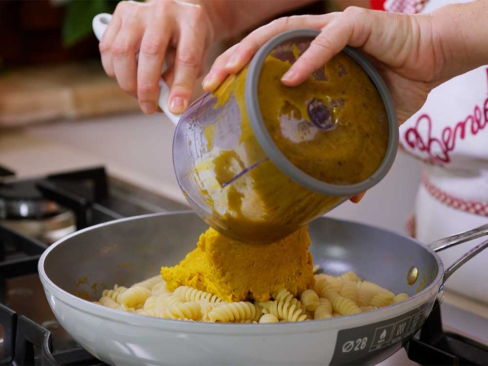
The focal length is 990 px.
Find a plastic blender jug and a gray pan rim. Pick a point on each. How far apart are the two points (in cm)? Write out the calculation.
Plastic blender jug: at (284, 142), depth ≈ 64.4 cm
Gray pan rim: at (195, 324), depth ≈ 63.6 cm
Difference in the image plane ≈ 13.0 cm
Depth difference = 64.4 - 63.6 = 0.8 cm
Distance = √(difference in the image plane² + depth difference²) = √(13.0² + 0.8²) = 13.0 cm
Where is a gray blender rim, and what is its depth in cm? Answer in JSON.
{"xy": [273, 146], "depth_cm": 62.8}
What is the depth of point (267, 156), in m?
0.640
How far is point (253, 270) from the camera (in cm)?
75.5
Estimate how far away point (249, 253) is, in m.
0.753
